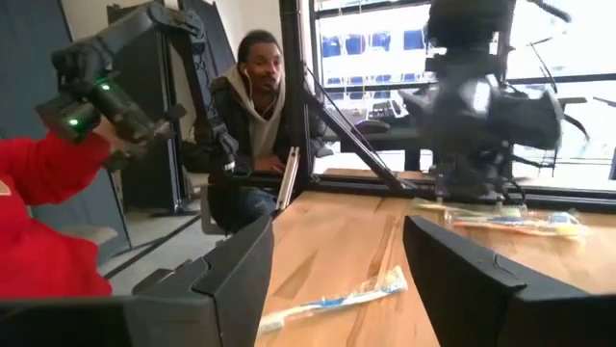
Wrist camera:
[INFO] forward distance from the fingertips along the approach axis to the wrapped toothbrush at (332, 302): 20.5 cm
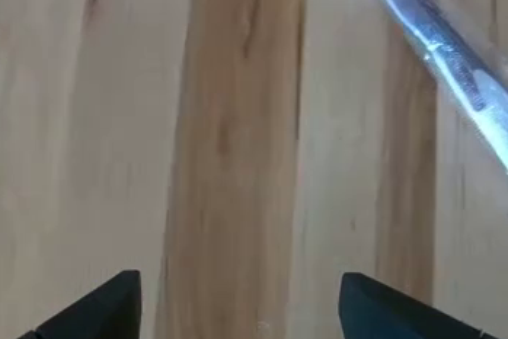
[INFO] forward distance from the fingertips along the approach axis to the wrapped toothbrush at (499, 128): 4.4 cm
